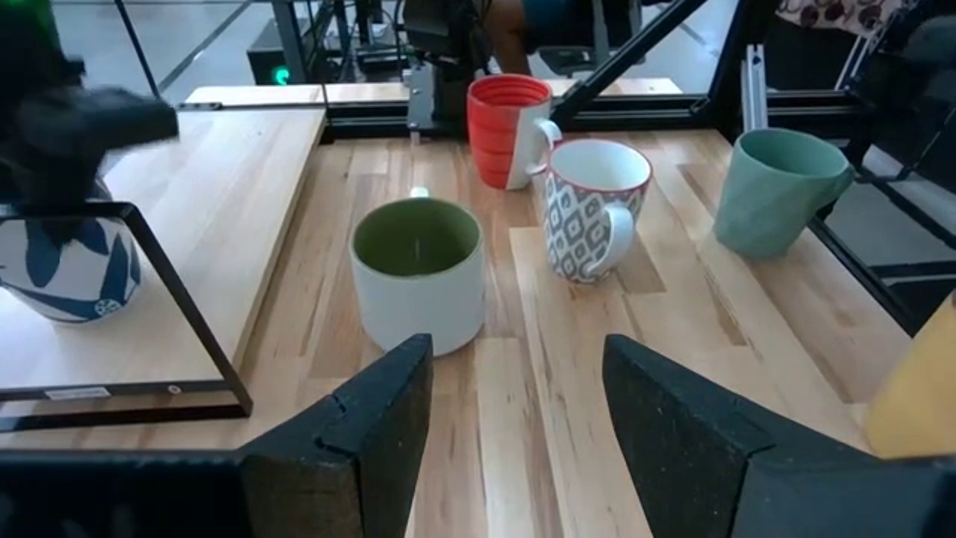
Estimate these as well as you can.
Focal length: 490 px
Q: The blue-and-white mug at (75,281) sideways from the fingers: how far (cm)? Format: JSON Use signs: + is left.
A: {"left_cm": 26.8}
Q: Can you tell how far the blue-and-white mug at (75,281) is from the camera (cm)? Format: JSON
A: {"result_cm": 30.3}
